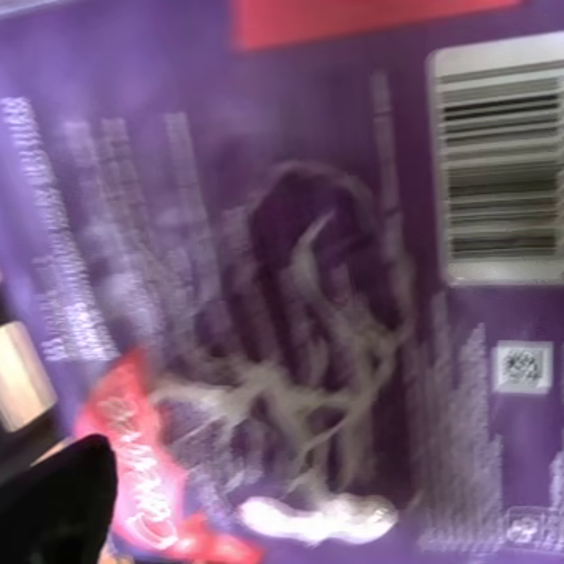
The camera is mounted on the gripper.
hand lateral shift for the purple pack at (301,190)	Left 0.006 metres
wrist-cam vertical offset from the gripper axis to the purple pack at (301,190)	Up 0.052 metres
